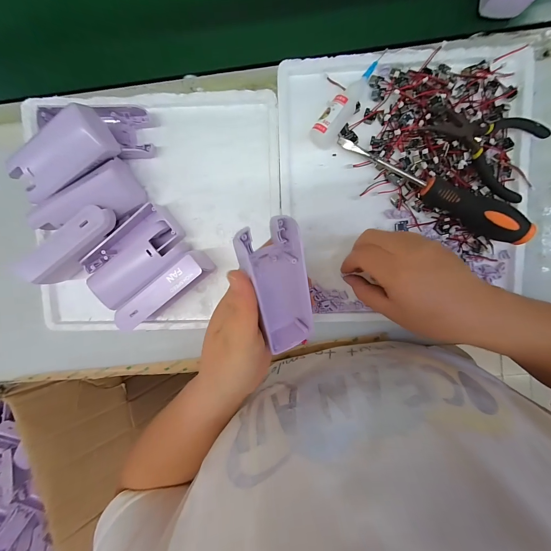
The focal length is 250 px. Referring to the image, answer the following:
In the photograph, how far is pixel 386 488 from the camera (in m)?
0.15

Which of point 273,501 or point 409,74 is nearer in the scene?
point 273,501

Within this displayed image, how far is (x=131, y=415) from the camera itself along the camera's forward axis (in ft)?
1.47

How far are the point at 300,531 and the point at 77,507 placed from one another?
40.4 cm

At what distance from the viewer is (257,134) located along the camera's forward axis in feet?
0.86

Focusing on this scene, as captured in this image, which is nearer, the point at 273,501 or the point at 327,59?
the point at 273,501

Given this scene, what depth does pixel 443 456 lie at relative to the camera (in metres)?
0.15

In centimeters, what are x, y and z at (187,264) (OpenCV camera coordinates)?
(-8.5, -1.1, 23.9)

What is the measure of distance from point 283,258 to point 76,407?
16.78 inches

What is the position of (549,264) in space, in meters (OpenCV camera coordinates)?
(0.314, -0.012, 0.283)

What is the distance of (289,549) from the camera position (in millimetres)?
141

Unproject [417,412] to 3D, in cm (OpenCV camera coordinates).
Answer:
(9.7, 9.4, 16.9)

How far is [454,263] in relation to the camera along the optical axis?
8.14 inches

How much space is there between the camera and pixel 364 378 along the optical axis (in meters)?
0.20

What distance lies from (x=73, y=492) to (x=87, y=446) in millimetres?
54

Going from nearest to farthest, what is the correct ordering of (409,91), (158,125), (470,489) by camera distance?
1. (470,489)
2. (409,91)
3. (158,125)

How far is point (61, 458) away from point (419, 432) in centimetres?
46.6

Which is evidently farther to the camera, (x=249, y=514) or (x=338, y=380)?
(x=338, y=380)

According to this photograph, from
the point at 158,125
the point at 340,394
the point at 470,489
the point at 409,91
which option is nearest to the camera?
the point at 470,489

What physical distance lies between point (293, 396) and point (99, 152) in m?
0.28

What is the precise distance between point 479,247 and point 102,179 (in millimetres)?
391

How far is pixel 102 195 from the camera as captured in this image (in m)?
0.24

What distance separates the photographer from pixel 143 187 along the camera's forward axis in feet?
0.90
